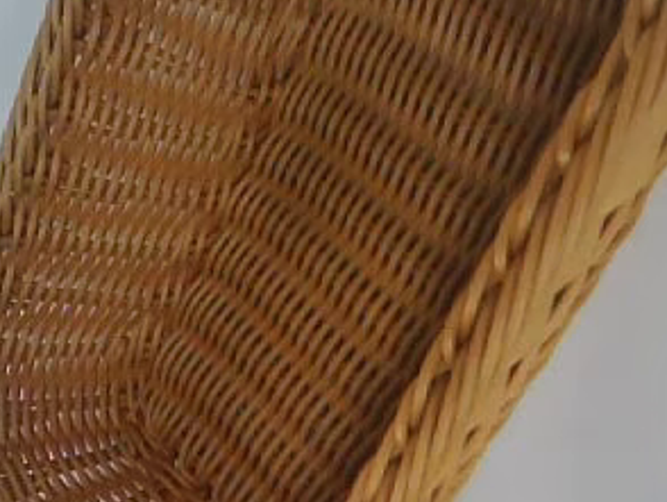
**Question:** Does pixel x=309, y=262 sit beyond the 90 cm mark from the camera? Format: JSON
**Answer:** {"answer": false}

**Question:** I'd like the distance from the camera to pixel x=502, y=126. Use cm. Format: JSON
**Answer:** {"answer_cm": 33.8}

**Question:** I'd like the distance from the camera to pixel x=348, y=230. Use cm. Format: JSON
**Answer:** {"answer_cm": 37.0}

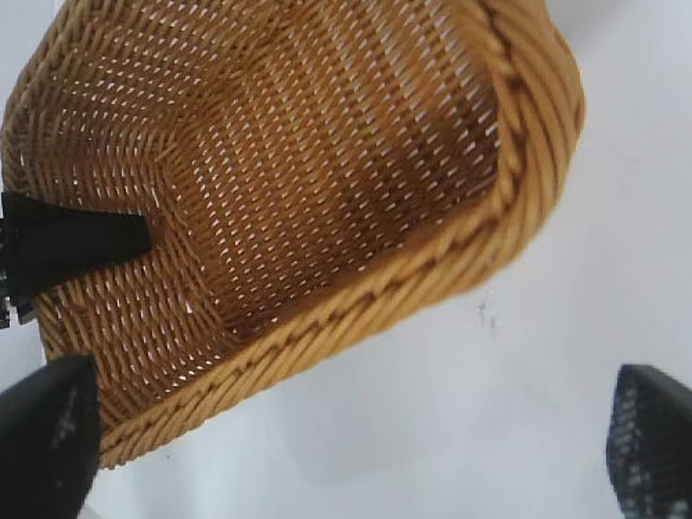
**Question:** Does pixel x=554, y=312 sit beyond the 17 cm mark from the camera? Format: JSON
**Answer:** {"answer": true}

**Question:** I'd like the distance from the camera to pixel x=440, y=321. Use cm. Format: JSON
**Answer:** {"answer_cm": 36.7}

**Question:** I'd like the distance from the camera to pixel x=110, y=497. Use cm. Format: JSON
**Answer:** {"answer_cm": 64.6}

